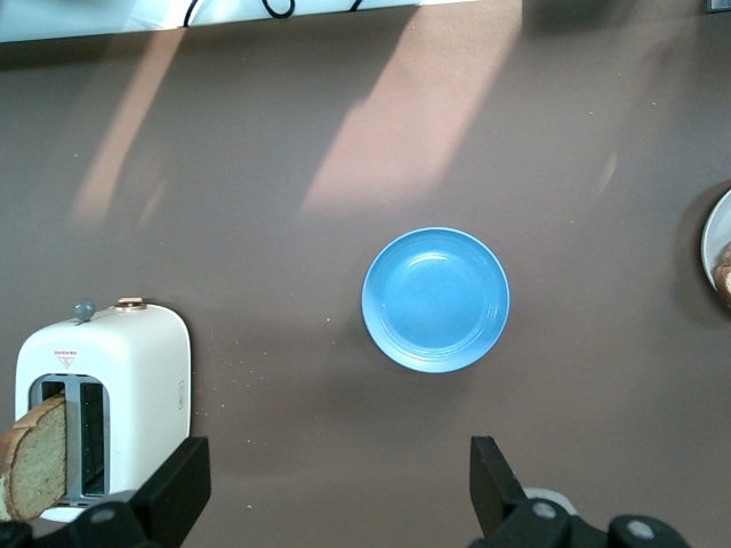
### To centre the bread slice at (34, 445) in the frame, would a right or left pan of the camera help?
left

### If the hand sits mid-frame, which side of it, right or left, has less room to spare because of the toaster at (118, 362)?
left

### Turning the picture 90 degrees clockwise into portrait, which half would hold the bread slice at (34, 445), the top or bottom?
top

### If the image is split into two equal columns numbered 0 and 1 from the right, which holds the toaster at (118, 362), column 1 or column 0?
column 1

